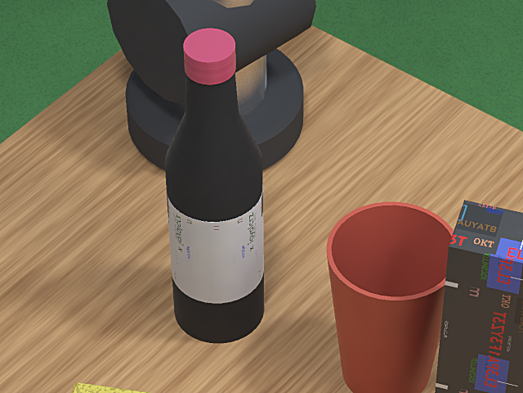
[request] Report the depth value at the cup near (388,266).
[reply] 1.17 m
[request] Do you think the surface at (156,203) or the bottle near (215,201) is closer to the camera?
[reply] the bottle near (215,201)
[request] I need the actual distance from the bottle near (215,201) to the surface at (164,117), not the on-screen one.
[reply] 0.21 m
